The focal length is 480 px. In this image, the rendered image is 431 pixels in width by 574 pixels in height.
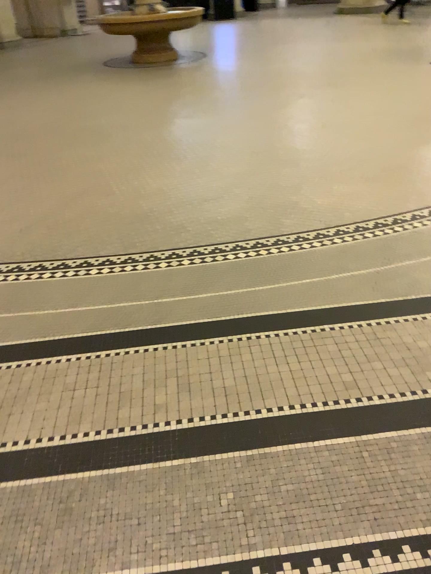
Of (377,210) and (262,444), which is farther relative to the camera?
(377,210)

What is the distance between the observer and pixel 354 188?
329cm

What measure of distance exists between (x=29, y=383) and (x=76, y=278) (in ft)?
2.58

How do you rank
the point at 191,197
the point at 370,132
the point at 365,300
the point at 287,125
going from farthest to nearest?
1. the point at 287,125
2. the point at 370,132
3. the point at 191,197
4. the point at 365,300

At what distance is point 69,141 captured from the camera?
4695mm

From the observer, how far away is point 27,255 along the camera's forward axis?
110 inches

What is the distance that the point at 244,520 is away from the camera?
134cm

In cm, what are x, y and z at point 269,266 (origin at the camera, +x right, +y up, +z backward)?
(29, 7, -251)

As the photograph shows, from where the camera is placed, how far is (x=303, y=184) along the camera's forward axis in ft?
11.2

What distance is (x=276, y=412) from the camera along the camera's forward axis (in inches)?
65.6

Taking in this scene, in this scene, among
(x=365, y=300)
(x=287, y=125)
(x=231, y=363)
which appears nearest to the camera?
(x=231, y=363)

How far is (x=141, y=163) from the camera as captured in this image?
400 cm

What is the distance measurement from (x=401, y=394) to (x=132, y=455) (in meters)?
0.96

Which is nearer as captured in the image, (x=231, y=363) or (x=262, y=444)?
(x=262, y=444)

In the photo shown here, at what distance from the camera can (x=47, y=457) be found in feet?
5.15

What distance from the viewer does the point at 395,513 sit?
1.33 metres

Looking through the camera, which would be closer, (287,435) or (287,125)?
(287,435)

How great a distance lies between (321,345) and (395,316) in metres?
0.39

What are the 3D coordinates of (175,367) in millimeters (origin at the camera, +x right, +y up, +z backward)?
(-157, -346, -1892)

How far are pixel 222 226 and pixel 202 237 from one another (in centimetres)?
18

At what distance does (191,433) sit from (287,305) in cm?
82

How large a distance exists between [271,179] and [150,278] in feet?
4.85

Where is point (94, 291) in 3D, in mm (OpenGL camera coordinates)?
(-608, -54, -2406)
